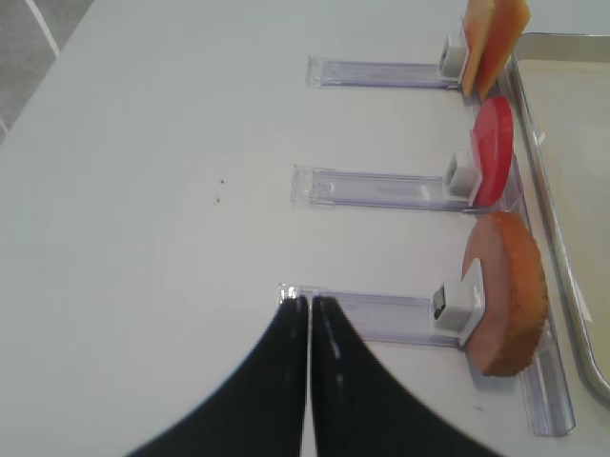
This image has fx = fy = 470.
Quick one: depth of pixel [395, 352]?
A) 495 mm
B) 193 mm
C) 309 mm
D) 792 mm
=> C
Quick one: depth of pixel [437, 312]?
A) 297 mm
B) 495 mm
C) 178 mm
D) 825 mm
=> A
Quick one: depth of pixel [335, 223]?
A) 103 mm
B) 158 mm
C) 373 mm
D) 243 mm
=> C
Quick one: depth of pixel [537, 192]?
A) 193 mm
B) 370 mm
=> B
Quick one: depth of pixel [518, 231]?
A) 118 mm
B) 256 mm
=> B
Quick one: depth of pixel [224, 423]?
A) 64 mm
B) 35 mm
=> A
